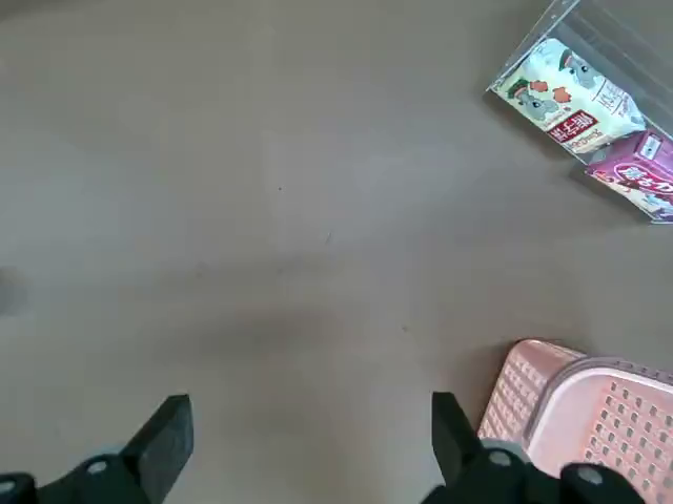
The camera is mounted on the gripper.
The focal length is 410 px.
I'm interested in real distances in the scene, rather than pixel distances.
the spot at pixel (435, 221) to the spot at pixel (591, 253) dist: 9 inches
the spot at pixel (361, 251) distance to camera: 24 inches
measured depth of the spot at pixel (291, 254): 24 inches
